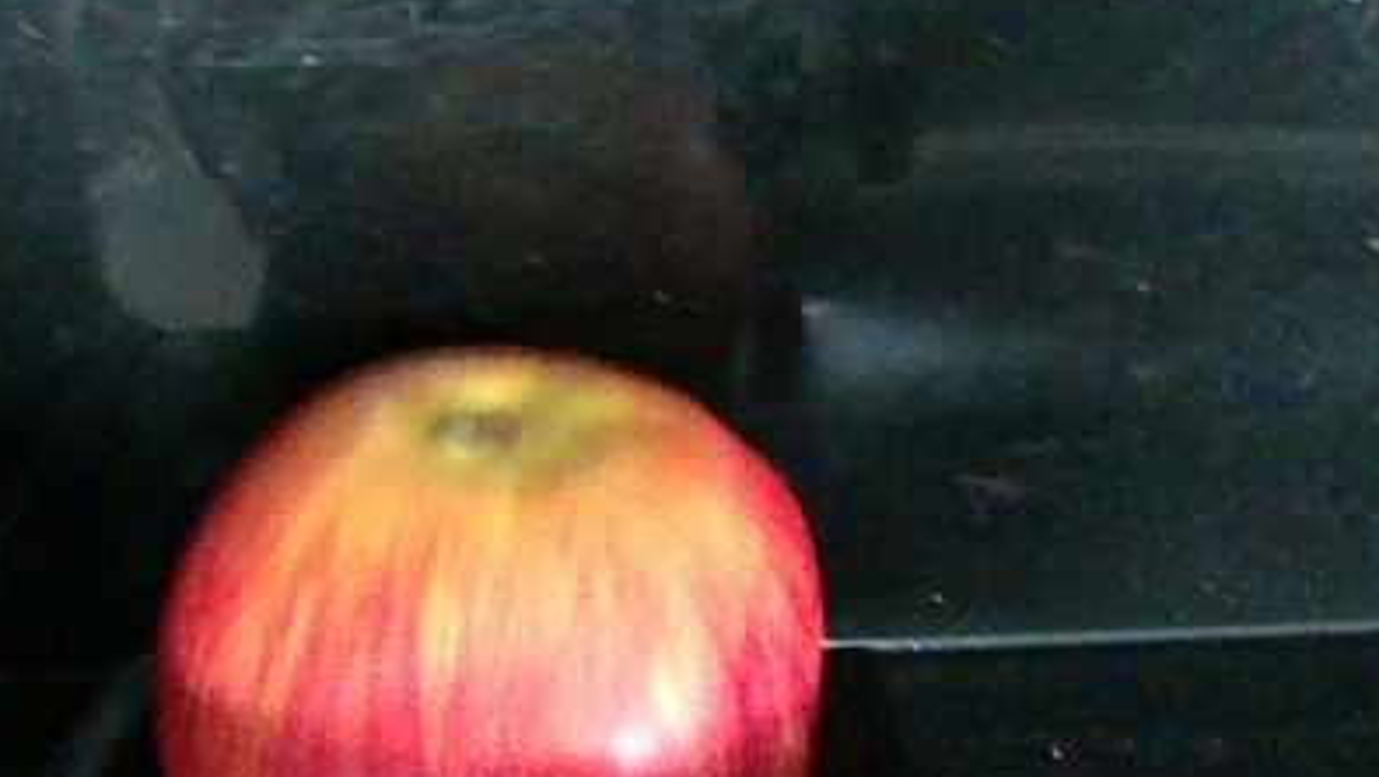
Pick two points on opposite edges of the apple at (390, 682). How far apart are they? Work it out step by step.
Real size ≈ 6.5 cm
Edges: (155, 682), (820, 682)
Size in the image = 820 − 155 = 665 px
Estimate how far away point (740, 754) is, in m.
0.12
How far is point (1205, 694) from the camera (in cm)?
18.2
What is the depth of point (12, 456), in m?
0.17
